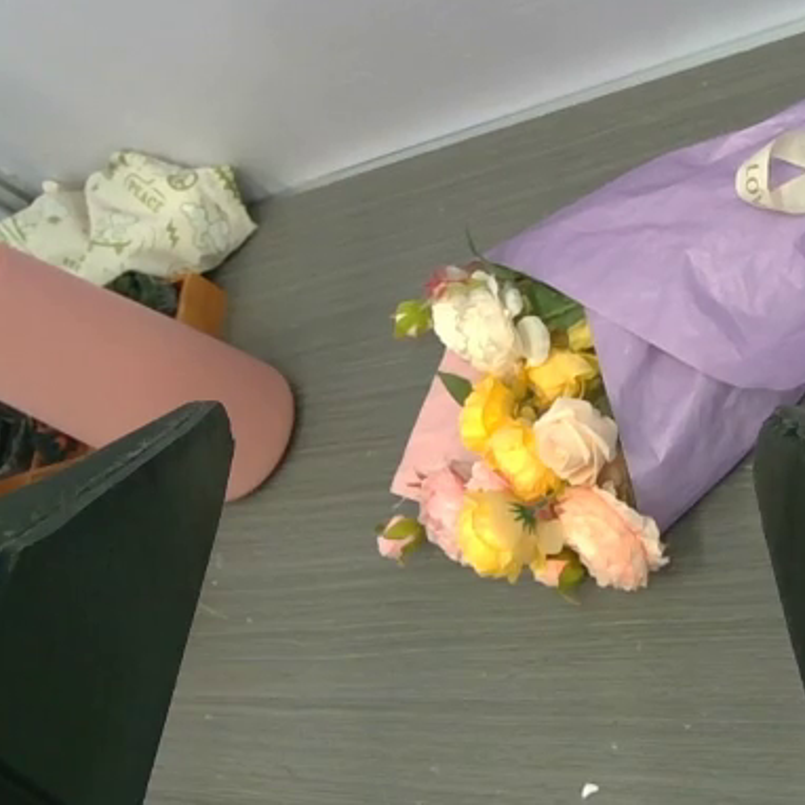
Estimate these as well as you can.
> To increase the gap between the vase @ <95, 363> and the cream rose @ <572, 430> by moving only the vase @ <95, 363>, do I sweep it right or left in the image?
left
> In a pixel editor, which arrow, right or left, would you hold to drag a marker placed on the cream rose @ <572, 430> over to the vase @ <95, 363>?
left
